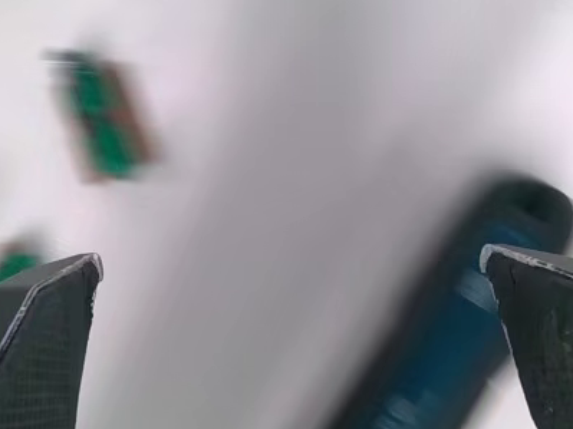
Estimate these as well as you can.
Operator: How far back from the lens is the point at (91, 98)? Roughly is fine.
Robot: Somewhere near 183 mm.
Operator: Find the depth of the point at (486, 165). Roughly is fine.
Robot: Somewhere near 172 mm.
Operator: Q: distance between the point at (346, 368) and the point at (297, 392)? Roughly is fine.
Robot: It's about 16 mm.
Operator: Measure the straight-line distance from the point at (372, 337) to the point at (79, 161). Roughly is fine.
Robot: About 108 mm, straight-line.
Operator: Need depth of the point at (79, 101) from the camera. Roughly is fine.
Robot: Its depth is about 183 mm.
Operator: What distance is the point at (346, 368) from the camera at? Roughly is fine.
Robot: 163 mm from the camera.
